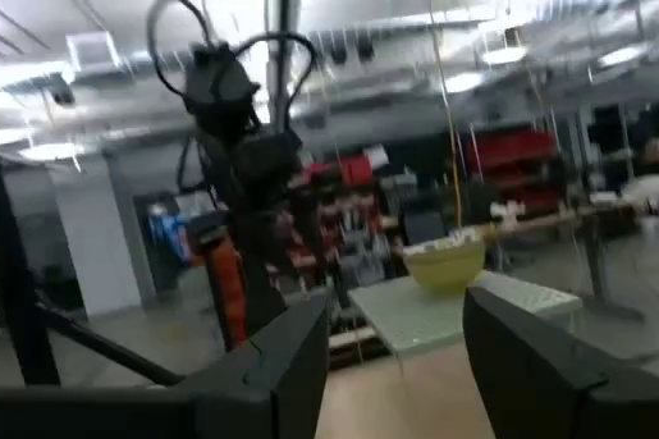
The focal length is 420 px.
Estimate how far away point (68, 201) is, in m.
4.76
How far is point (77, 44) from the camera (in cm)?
344.3
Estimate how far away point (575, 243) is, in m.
3.79
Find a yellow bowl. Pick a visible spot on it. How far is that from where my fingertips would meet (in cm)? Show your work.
Where the fingertips would meet: at (393, 303), depth ≈ 10.9 cm
Yellow bowl: at (444, 269), depth ≈ 54.9 cm
Forward = object depth − fingertip depth = 54.9 − 10.9 = 44.0 cm
Right of the fingertips ≈ 11.1 cm
Down from the fingertips ≈ 3.0 cm
Total distance = √(forward² + right² + down²) = √(44.0² + 11.1² + 3.0²) = 45.5 cm
